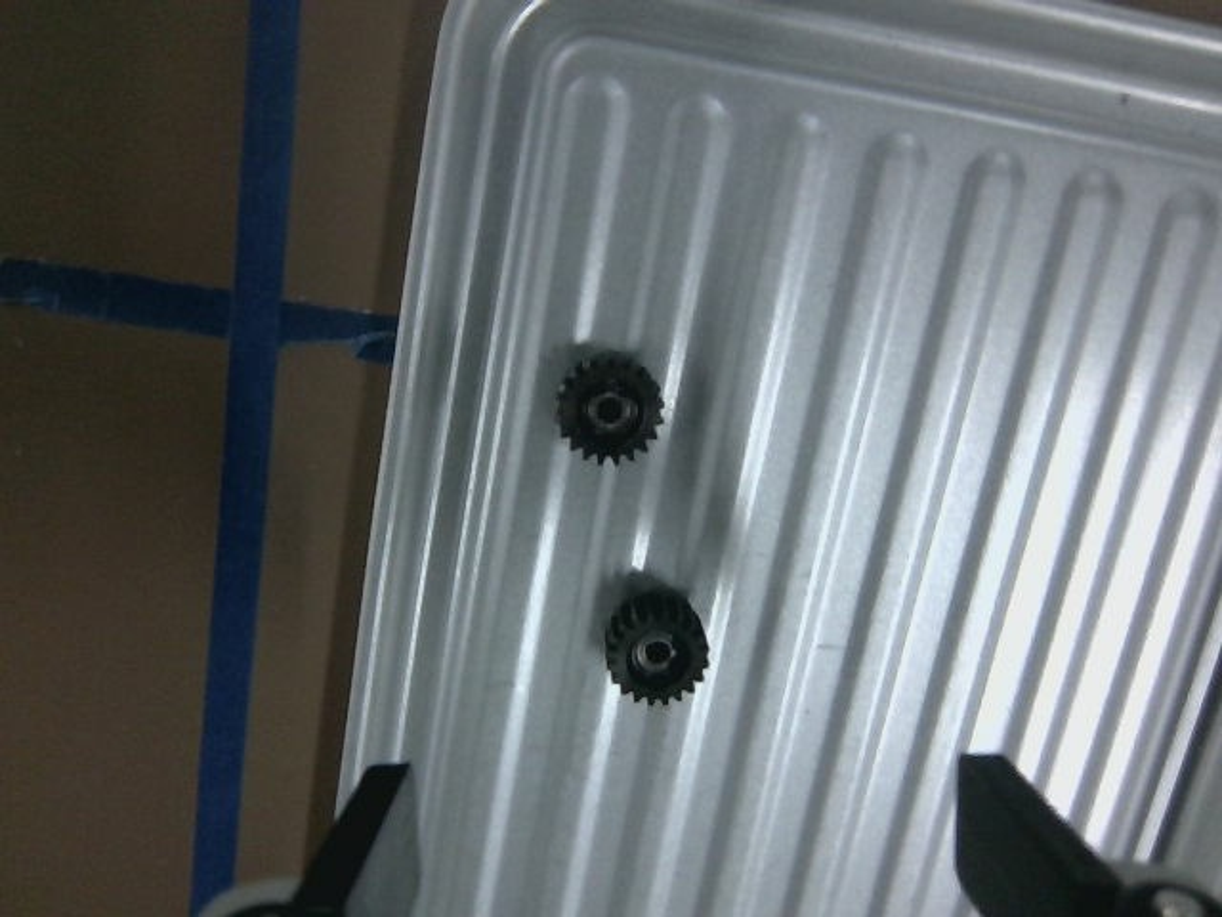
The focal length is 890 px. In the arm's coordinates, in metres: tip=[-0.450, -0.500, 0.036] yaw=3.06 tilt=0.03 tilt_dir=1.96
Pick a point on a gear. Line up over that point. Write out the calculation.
Gear: pixel (655, 631)
Spot straight below the gripper: (666, 693)
Error right in the picture: about -0.003 m
Error up in the picture: about 0.019 m
Picture right, in the arm's axes = (cos(yaw), sin(yaw)) = (cos(3.06), sin(3.06)) = (-0.997, 0.082)
Picture up, in the arm's axes = (-sin(yaw), cos(yaw)) = (-0.082, -0.997)
Move = error right * picture right + error up * picture up = -0.003 * (-0.997, 0.082) + 0.019 * (-0.082, -0.997) = (0.001, -0.019) m
Goal = tip + move = (-0.450, -0.500) + (0.001, -0.019) = (-0.449, -0.519) m
Length of the move = sqrt(0.001^2 + (-0.019)^2) = 0.019 m
Lined up before moving (within 0.02 m)? 0.019 < 0.02, so yes
